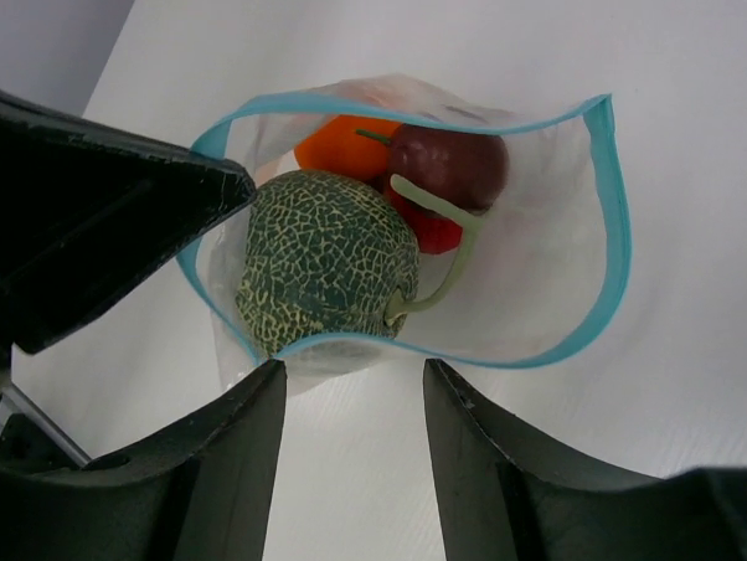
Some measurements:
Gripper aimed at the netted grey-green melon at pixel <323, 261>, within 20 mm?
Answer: Nope.
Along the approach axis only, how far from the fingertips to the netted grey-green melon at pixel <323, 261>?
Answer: 8.1 cm.
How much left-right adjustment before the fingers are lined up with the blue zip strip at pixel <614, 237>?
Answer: Should be 17.4 cm right.
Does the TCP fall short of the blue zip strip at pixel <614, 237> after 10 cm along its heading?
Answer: Yep.
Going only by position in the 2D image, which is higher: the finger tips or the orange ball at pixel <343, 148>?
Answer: The orange ball at pixel <343, 148> is higher in the 2D image.
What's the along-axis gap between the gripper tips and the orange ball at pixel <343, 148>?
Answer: About 16.3 cm along the axis.
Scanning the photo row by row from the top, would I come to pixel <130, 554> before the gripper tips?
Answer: Nope.
